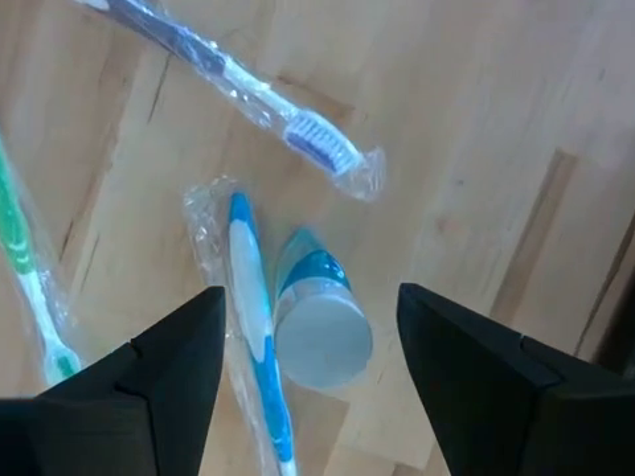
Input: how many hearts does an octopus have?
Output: An octopus has three hearts.
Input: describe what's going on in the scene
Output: Toothbrushes in clear plastic wrappers are spread over a light wooden surface, with blue, green and white handles. A translucent blue container with a round whitish cap sits next to one of them. Two black gripper fingers reach in from the bottom of the view.
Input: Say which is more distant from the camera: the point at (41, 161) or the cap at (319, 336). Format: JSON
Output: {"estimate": "point at (41, 161)"}
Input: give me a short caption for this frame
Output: Wrapped toothbrushes and a blue container with a white cap lie on a wooden surface below a black gripper.
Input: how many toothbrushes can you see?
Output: Three toothbrushes.
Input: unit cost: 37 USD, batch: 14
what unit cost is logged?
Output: The unit cost logged is 37 USD.
